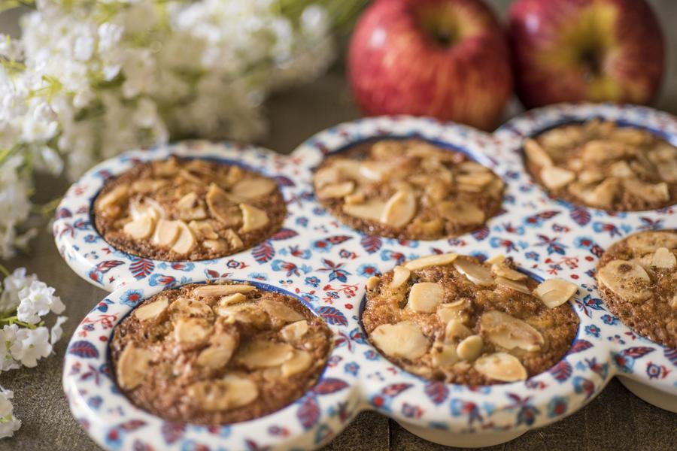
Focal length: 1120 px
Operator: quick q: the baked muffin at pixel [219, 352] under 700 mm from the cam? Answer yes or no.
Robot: yes
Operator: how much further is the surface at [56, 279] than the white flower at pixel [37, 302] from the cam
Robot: ~63 mm
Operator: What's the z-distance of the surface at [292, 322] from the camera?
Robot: ~390 mm
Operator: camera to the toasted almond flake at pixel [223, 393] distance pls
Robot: ~358 mm
